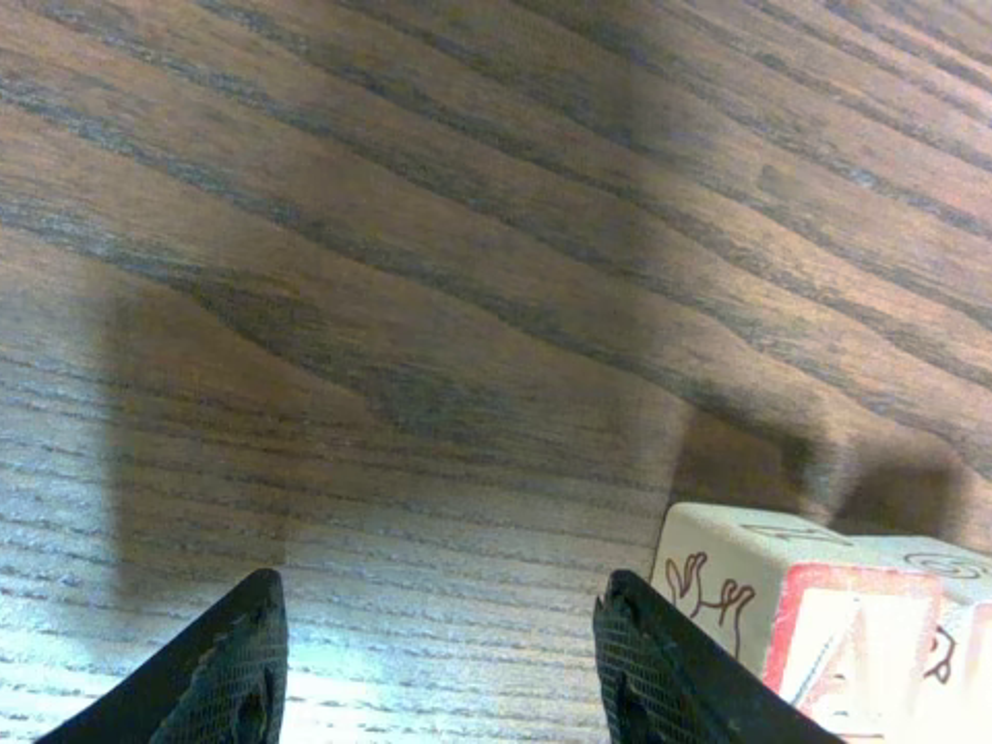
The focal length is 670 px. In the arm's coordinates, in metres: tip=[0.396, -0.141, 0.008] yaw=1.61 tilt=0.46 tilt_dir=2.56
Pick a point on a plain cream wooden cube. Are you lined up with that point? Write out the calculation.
Plain cream wooden cube: at (815, 608)
Where the gripper would land: (404, 569)
Gap right in the picture ≈ 0.054 m
Gap up in the picture ≈ 0.000 m
Picture right, in the arm's axes = (cos(yaw), sin(yaw)) = (cos(1.61), sin(1.61)) = (-0.039, 0.999)
Picture up, in the arm's axes = (-sin(yaw), cos(yaw)) = (-0.999, -0.039)
Move = gap right × picture right + gap up × picture up = 0.054 × (-0.039, 0.999) + 0.000 × (-0.999, -0.039) = (-0.002, 0.054) m
Target = tip + move = (0.396, -0.141) + (-0.002, 0.054) = (0.394, -0.087) m
Distance to move = √((-0.002)² + 0.054²) = 0.054 m
Lined up (within 0.02 m)? 0.054 ≥ 0.02, so no
